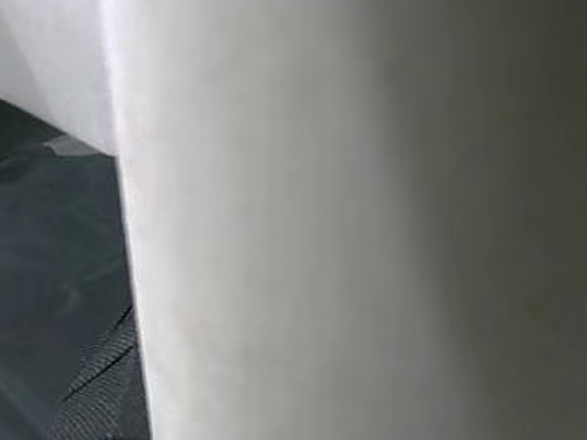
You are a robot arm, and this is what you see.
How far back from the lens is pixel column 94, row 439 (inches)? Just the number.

2.6

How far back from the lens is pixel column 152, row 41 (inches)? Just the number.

1.7

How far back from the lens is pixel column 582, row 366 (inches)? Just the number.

2.0

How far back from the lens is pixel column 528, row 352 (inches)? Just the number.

1.9

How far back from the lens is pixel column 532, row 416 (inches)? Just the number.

2.0

